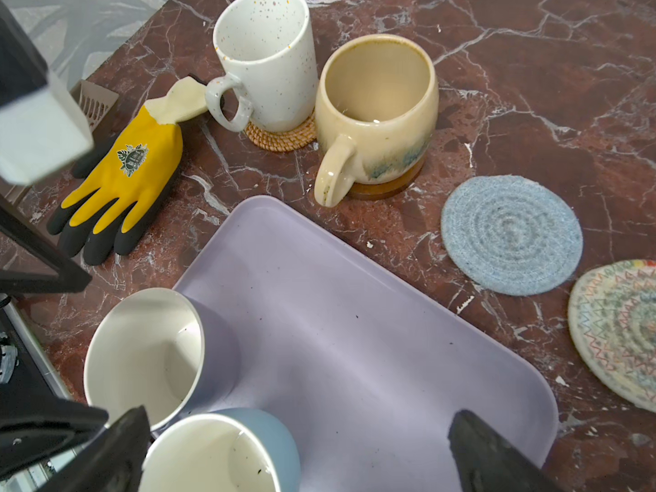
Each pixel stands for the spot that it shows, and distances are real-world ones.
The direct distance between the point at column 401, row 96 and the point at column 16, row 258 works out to 0.465 m.
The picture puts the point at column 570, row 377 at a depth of 0.252 m.
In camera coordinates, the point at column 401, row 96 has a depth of 0.281 m.
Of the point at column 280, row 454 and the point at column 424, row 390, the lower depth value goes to the point at column 280, row 454.
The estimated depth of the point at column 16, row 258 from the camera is 0.331 m.
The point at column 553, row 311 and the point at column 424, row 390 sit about 0.121 m from each other.
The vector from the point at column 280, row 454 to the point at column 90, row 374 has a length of 0.138 m.
